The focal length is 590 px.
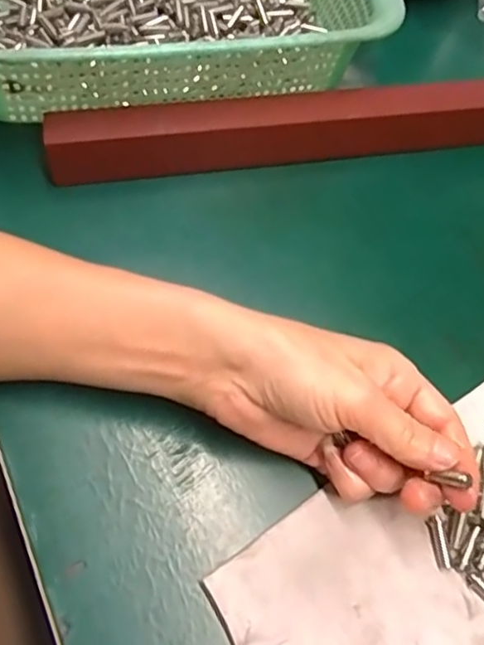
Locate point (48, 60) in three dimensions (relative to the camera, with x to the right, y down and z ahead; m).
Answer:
(-0.101, -0.136, 0.292)

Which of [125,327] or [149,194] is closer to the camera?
[125,327]

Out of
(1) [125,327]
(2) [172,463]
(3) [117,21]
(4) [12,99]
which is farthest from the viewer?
(3) [117,21]

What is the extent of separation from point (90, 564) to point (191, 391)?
0.083 m

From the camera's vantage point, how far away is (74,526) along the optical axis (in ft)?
0.901

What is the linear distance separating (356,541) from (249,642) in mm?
61

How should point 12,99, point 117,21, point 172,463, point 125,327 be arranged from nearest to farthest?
1. point 125,327
2. point 172,463
3. point 12,99
4. point 117,21

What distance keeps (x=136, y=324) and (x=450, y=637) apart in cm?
18.5

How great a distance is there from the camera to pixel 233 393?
260 millimetres

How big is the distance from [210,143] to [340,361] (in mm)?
168

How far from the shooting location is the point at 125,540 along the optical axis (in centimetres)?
27.4

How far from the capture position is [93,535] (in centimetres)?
27.3

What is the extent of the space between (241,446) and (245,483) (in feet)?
0.057

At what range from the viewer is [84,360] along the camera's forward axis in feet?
0.887

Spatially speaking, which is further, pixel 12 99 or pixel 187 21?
pixel 187 21

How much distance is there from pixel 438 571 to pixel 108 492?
150 mm

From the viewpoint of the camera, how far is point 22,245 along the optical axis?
0.278 metres

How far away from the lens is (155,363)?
264mm

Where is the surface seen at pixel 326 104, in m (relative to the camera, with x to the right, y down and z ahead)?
(0.052, -0.136, 0.354)

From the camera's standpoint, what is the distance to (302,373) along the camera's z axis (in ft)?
0.796

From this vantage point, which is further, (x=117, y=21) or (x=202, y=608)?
(x=117, y=21)

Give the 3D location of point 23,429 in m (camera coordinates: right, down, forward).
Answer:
(-0.103, 0.049, 0.290)

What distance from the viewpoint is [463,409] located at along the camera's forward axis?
0.312 metres
